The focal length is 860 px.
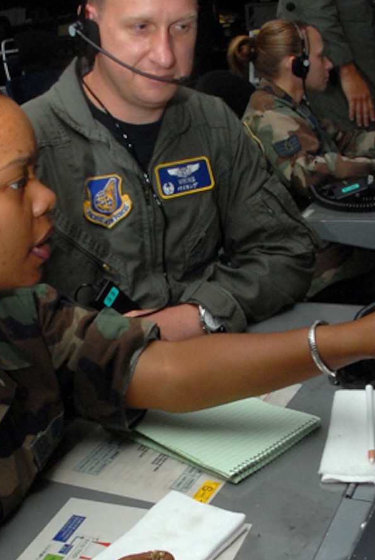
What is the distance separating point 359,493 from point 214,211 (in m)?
0.80

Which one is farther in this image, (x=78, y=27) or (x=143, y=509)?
(x=78, y=27)

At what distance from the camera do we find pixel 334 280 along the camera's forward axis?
8.25 feet

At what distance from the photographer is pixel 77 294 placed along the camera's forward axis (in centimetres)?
167

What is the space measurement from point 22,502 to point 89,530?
0.14 meters

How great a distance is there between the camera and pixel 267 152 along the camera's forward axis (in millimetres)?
2542

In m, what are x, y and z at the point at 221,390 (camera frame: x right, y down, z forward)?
(0.05, 0.17, 1.29)

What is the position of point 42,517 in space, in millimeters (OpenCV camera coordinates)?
(-198, 326, 1149)

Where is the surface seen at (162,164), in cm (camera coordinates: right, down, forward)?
(-5, -22, 174)

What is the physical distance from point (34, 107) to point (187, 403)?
0.75 meters

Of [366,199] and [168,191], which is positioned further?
[366,199]

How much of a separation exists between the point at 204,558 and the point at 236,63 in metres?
2.18

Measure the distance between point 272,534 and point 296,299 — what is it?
79 centimetres

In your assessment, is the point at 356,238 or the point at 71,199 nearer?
the point at 71,199

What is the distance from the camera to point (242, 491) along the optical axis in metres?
1.16

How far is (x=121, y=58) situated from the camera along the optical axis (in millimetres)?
1657

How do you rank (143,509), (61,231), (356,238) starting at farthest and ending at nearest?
(356,238) > (61,231) > (143,509)

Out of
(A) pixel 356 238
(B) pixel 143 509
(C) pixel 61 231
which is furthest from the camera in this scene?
(A) pixel 356 238

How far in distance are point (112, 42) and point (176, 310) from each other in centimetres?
51

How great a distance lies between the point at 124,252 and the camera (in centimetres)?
170

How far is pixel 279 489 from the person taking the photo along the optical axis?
1.16 m

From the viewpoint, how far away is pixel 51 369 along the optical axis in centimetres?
126

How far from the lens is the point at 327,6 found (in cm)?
319
